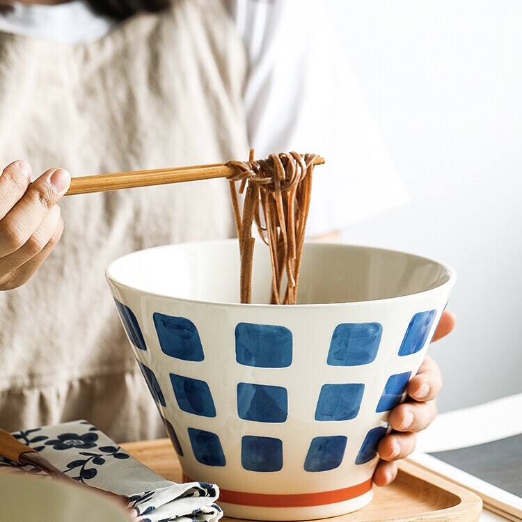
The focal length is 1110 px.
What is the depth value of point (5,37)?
About 82.2 centimeters from the camera.
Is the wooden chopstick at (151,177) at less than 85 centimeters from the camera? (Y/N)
Y.
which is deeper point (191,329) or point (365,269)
That would be point (365,269).
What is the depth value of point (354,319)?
The camera is 56.1 centimeters from point (354,319).
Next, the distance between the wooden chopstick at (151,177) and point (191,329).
That's roughly 9.6 centimeters.
